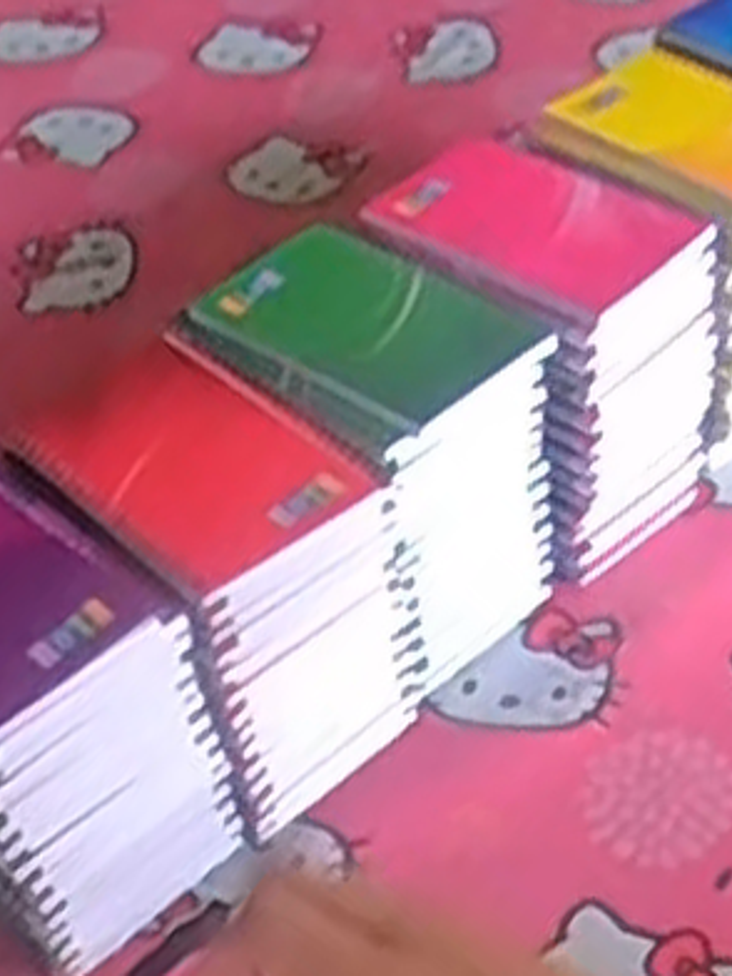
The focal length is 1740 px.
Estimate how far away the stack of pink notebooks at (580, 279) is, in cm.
78.5
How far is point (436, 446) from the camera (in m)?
0.694
